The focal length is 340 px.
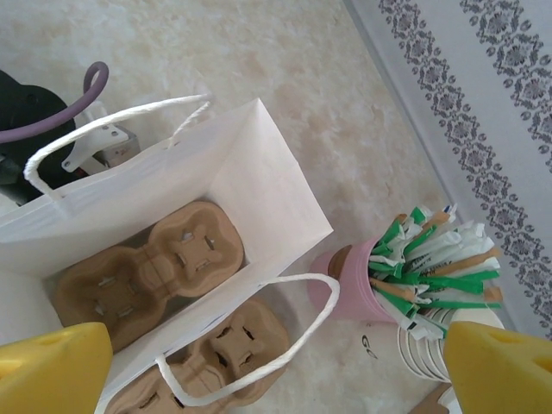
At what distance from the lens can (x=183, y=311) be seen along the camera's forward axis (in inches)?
15.87

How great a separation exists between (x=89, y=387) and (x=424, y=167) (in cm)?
69.0

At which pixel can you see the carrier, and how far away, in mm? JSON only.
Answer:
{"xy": [147, 267], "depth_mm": 388}

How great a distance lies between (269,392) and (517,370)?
445 mm

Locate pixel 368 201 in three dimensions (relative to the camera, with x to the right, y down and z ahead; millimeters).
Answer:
(163, -16, 597)

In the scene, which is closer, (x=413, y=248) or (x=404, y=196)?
(x=413, y=248)

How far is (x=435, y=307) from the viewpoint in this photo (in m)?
0.380

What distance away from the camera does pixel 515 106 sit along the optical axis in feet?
1.787

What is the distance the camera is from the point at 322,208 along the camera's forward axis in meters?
0.559

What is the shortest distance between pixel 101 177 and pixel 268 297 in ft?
1.044

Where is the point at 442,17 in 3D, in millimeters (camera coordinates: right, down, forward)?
(295, -341, 593)

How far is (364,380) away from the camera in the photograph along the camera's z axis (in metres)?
0.506

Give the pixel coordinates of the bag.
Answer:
[259, 164]

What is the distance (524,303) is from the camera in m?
0.632

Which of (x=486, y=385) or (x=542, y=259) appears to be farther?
(x=542, y=259)

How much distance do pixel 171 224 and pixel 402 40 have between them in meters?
0.585

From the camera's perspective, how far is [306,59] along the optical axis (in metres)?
0.633

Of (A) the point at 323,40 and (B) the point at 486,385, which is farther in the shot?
(A) the point at 323,40

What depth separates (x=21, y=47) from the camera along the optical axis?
455mm
